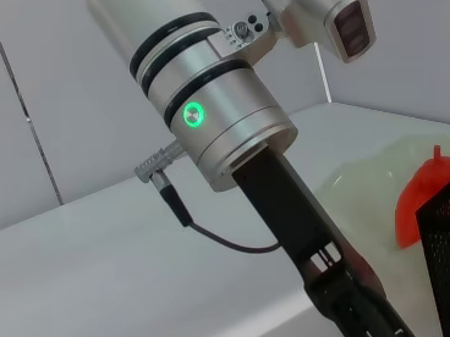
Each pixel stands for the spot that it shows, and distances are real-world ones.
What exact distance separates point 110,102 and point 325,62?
0.309 m

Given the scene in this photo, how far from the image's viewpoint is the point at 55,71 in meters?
0.939

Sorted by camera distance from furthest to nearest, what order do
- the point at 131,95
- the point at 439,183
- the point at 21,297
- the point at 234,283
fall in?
1. the point at 131,95
2. the point at 21,297
3. the point at 234,283
4. the point at 439,183

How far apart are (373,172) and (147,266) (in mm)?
229

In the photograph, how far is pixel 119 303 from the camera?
25.31 inches

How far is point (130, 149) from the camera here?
997mm

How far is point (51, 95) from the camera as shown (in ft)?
3.099

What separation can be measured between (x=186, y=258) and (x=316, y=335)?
0.690ft

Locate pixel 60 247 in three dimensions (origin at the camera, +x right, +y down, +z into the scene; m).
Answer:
(-0.177, 0.085, 0.813)

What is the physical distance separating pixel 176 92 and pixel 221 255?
0.317 m

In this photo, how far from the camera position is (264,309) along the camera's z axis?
56.1cm

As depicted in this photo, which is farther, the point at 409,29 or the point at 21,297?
the point at 409,29

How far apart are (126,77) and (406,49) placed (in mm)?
360

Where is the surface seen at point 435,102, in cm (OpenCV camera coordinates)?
(24.5, -7.8, 85.1)

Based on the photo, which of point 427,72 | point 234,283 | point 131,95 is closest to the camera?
point 234,283

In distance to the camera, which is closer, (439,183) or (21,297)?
(439,183)

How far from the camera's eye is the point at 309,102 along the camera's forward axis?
107.5 centimetres

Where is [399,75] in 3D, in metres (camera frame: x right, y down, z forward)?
(0.213, -0.115, 0.896)

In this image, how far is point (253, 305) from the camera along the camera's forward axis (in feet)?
1.871

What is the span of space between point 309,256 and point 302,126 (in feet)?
2.118

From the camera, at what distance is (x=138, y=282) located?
0.672m

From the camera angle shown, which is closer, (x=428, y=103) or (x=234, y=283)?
(x=234, y=283)

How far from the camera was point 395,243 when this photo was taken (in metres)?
0.567
